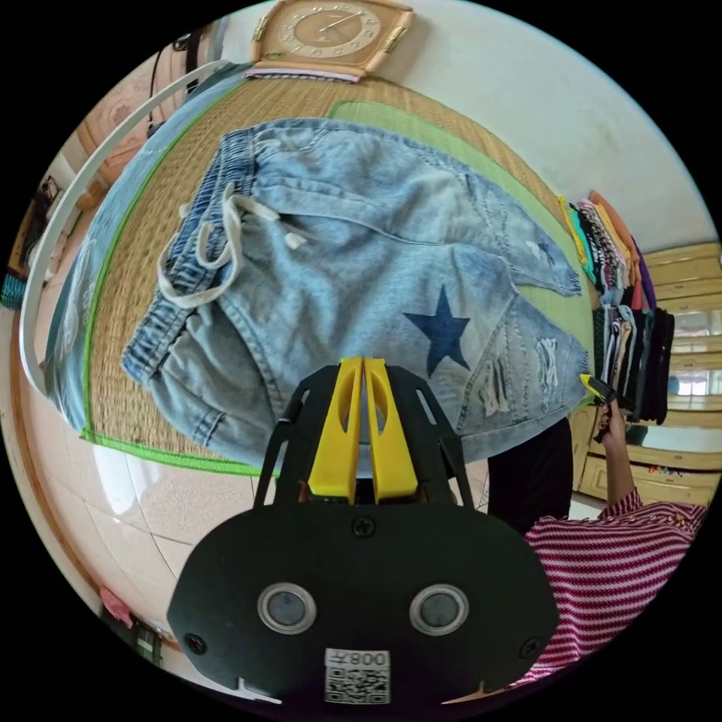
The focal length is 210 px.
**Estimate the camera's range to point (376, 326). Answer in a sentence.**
From the lens, point (376, 326) is about 20.6 centimetres away.

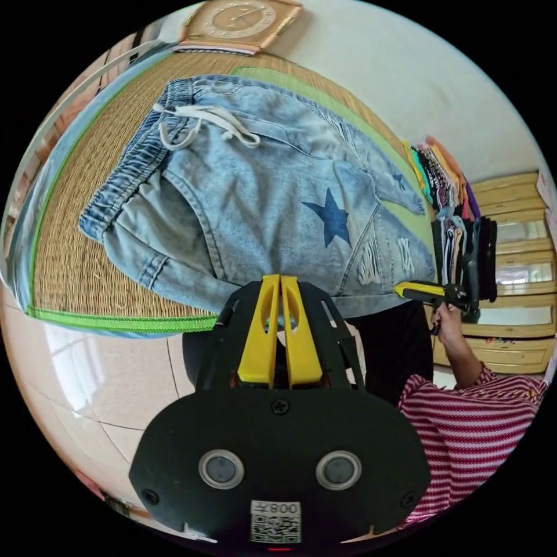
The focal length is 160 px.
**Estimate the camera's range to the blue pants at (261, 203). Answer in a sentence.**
From the lens, the blue pants at (261, 203) is about 17.6 centimetres away.

